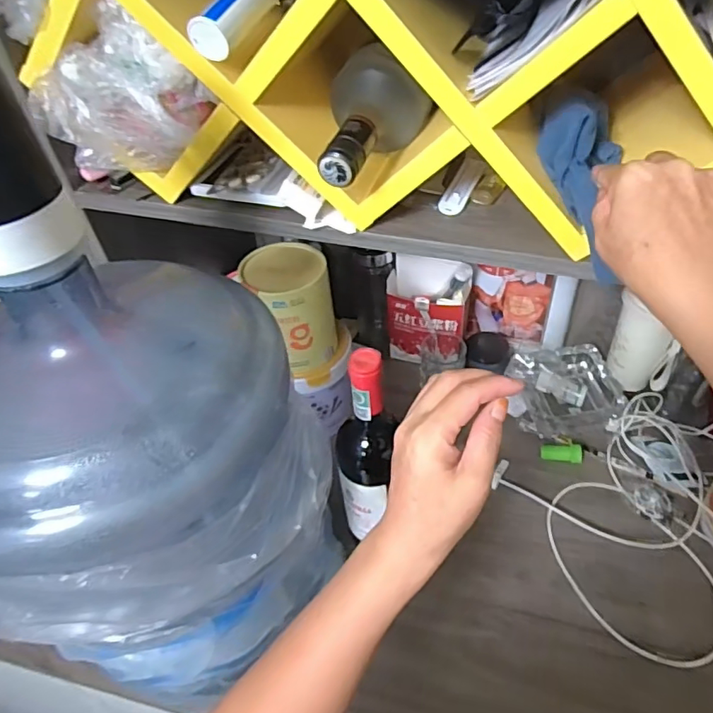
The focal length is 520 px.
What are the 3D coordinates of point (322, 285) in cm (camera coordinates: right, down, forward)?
(-3.7, -8.6, 61.5)

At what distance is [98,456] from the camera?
32.2 centimetres

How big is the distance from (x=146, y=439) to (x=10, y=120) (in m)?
0.18

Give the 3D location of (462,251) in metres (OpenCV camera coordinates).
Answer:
(0.093, -0.092, 0.438)

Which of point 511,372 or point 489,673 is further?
point 511,372

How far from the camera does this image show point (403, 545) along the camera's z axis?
32.7cm

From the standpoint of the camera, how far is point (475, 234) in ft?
1.43

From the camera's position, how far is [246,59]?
0.38m

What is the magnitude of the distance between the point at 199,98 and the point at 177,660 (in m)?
0.46

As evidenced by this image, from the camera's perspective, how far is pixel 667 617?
0.56 metres

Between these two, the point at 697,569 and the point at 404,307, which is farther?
the point at 404,307

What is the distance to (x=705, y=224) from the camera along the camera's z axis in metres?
0.26

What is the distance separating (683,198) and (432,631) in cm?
50.3

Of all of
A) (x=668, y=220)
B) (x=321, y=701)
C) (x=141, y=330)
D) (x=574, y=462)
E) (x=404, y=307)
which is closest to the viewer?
(x=668, y=220)

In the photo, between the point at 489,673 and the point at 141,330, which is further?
the point at 489,673

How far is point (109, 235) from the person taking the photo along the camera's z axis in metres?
0.66

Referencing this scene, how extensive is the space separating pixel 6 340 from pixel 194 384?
12.2 centimetres

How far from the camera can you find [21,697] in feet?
4.48

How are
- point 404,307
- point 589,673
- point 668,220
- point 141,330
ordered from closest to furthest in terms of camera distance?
point 668,220 < point 141,330 < point 589,673 < point 404,307

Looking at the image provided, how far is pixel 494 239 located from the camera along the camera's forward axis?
43.2 centimetres

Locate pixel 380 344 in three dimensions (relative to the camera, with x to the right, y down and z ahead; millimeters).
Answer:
(45, -24, 891)

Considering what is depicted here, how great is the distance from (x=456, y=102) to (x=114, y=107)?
0.910 ft

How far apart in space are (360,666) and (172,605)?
145mm
